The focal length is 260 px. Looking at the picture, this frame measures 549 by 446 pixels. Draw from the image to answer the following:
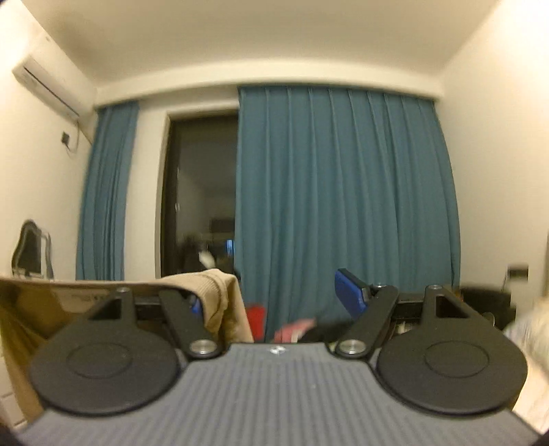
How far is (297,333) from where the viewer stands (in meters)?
1.341

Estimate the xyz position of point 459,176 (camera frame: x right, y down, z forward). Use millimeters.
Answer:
(1282, -270, 1470)

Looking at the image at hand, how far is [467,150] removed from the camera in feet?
4.496

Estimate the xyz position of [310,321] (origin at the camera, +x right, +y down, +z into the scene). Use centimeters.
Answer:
(18.9, 66.2, 146.6)

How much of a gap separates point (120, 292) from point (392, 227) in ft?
5.053

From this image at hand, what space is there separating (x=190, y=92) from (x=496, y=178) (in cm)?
231.2

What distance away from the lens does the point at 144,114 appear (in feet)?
6.104

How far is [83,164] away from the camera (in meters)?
1.634

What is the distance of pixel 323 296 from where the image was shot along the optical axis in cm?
148.6

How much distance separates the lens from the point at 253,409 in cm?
3.8

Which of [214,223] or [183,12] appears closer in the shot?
[183,12]

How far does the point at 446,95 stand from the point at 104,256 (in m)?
2.913

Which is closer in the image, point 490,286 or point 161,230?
point 490,286

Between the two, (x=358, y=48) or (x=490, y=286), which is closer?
(x=490, y=286)

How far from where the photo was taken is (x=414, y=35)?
128.9 cm

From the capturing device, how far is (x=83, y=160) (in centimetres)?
162.7

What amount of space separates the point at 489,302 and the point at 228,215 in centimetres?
188.0

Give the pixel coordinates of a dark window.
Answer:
[202,199]
